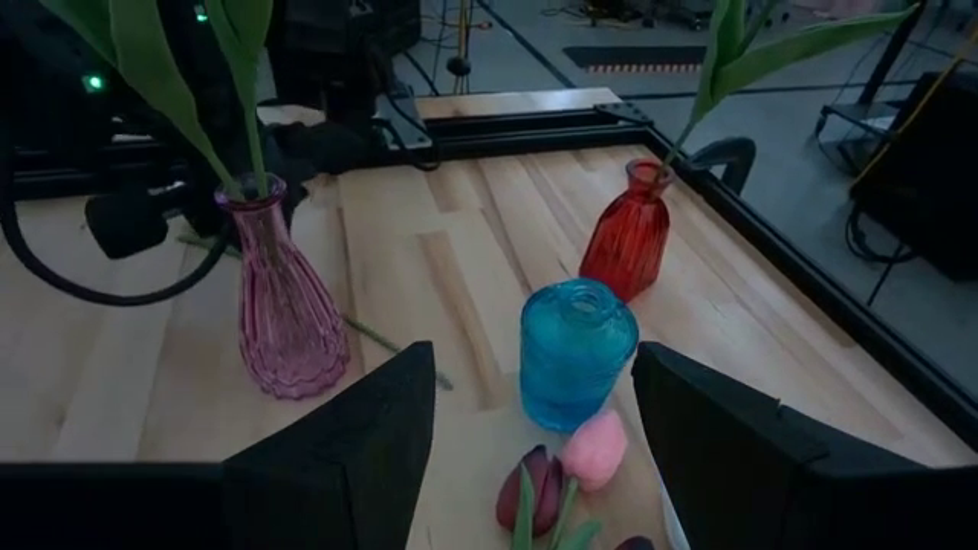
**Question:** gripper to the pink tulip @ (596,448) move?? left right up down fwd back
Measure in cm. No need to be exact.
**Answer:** right by 5cm, down by 14cm, forward by 14cm

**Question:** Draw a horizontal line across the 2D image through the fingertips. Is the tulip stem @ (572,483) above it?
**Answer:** no

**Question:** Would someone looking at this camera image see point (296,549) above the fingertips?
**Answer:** no

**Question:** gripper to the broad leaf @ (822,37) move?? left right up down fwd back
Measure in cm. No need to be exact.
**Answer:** right by 14cm, up by 8cm, forward by 16cm

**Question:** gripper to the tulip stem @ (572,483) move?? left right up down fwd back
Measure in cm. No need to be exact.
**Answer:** right by 3cm, down by 15cm, forward by 13cm

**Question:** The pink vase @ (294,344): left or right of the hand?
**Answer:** left

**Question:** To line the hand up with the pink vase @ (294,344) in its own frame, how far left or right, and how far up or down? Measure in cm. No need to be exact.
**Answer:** left by 14cm, down by 9cm

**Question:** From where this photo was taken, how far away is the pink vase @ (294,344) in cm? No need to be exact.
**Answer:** around 31cm

